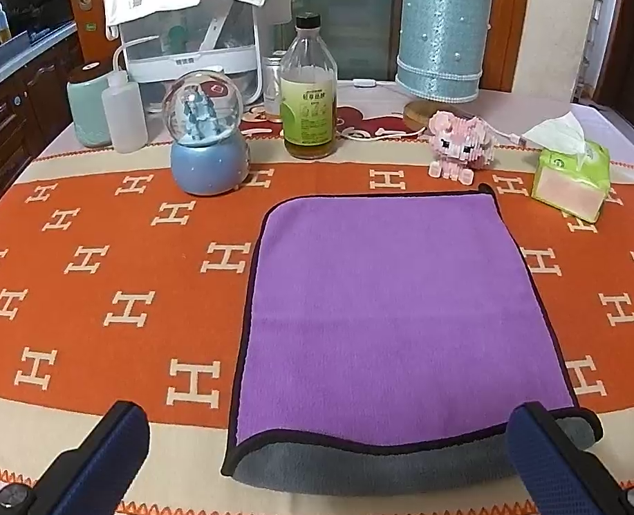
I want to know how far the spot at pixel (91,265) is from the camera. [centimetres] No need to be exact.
44 cm.

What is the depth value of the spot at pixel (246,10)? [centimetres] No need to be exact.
60 cm.

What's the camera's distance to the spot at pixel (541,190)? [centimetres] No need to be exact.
50 cm.

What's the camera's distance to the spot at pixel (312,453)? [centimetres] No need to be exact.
26 cm.

